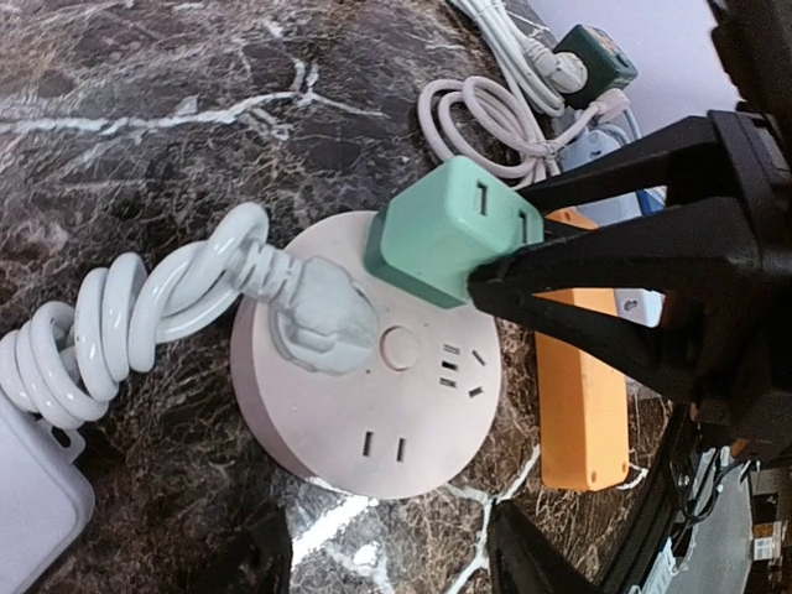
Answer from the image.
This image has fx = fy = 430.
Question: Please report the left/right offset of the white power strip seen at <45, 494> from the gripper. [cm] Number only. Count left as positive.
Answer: 8.4

